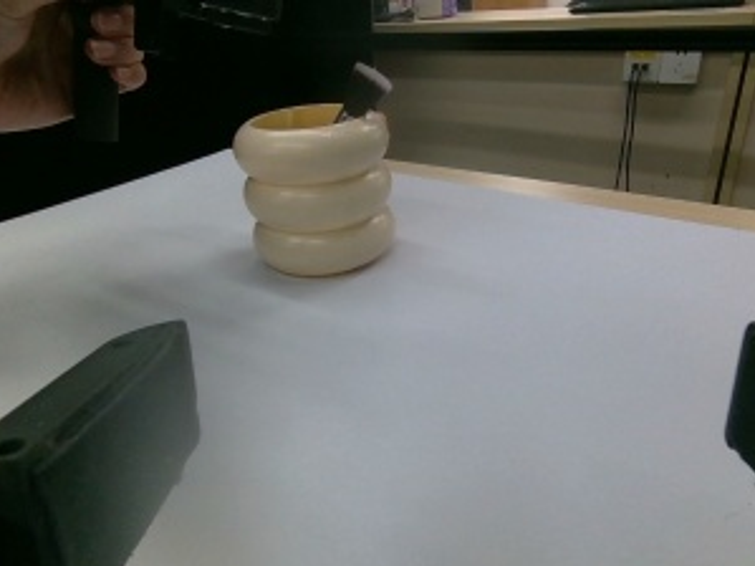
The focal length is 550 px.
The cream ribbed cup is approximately 97 mm in width.
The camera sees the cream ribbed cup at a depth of 329 mm.
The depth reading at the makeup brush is 346 mm.
